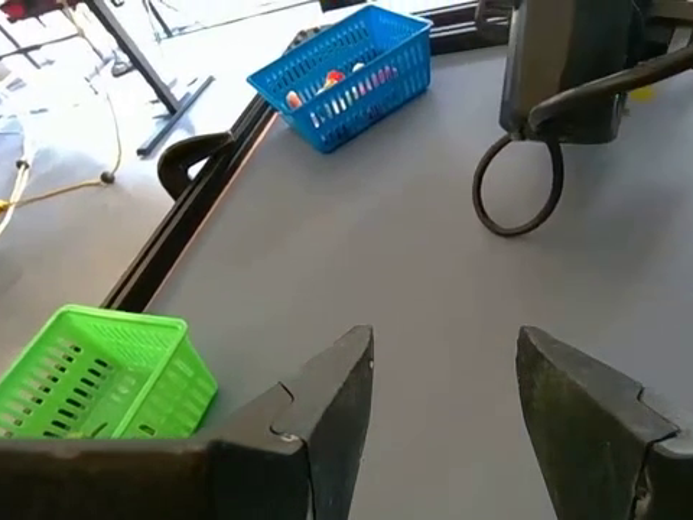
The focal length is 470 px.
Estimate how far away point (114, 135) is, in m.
2.94
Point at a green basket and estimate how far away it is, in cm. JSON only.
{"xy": [109, 380], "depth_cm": 31.5}
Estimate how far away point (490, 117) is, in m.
0.39
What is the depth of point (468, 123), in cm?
39.2
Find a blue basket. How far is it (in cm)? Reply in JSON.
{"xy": [378, 38], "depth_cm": 48.5}
